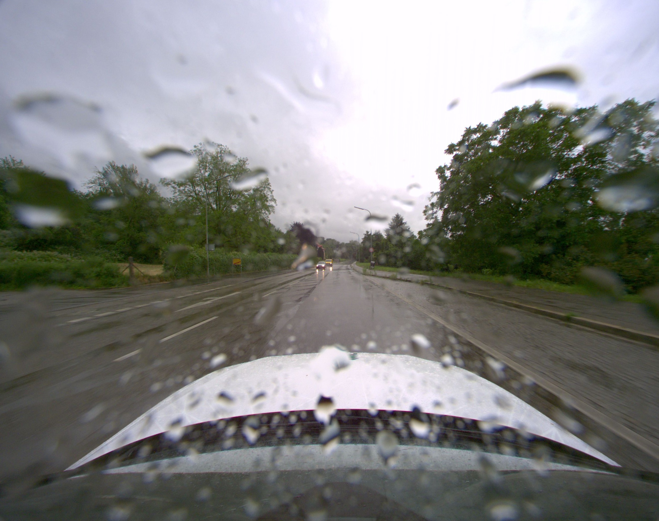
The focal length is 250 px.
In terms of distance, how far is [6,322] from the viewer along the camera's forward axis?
5.93 meters

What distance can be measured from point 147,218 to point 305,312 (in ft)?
177

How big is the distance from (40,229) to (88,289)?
33.8 metres

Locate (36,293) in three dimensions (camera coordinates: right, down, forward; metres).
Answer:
(-13.20, 1.52, 10.96)

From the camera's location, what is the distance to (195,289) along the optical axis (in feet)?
42.2

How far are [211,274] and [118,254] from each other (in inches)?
1396

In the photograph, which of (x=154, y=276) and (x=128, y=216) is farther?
(x=128, y=216)

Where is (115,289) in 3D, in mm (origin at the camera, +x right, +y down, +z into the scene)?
(-12534, 1744, 14125)

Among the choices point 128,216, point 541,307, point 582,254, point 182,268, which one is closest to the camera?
point 541,307

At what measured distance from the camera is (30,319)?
20.6 feet

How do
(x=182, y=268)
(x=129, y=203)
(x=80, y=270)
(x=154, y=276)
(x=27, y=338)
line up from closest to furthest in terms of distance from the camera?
(x=27, y=338) → (x=80, y=270) → (x=154, y=276) → (x=182, y=268) → (x=129, y=203)

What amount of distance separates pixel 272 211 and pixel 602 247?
4258 centimetres

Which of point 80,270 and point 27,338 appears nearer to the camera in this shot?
point 27,338

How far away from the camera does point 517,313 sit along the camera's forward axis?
6.86m

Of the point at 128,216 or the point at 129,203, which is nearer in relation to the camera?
the point at 129,203

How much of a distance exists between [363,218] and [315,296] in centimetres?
2625

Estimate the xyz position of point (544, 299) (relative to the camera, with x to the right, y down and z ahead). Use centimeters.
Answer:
(693, 130, 812)

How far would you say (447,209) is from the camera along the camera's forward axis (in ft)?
68.3

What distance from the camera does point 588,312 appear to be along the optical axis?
6053 millimetres

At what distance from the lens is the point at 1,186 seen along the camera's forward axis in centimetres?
5107

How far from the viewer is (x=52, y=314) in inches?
266

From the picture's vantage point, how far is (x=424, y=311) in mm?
6925

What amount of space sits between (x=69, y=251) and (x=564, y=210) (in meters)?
58.0
